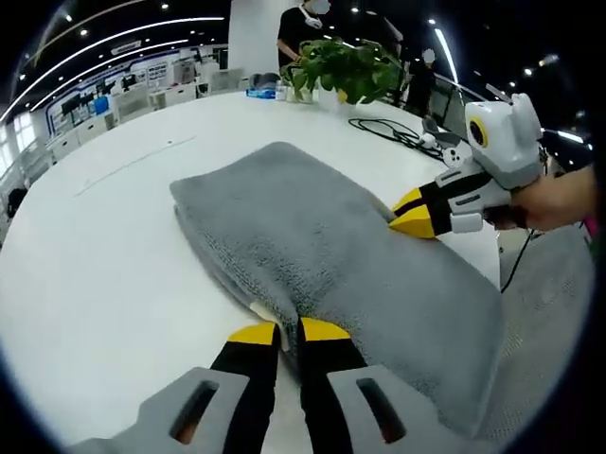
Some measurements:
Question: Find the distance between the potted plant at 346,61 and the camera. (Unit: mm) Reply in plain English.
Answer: The distance between the lens and the potted plant at 346,61 is 424 mm.

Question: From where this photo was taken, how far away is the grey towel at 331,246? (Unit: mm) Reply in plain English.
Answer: From the viewpoint of this photo, the grey towel at 331,246 is 155 mm away.

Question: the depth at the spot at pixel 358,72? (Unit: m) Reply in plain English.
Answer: Seen from the camera, the spot at pixel 358,72 lies at a depth of 0.432 m.

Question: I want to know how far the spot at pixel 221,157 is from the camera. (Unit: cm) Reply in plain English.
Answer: The estimated depth of the spot at pixel 221,157 from the camera is 28.4 cm.

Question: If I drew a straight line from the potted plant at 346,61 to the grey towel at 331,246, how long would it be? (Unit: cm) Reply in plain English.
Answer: The actual distance between the potted plant at 346,61 and the grey towel at 331,246 is close to 58.8 cm.

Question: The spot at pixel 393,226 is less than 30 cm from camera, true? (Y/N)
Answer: Y

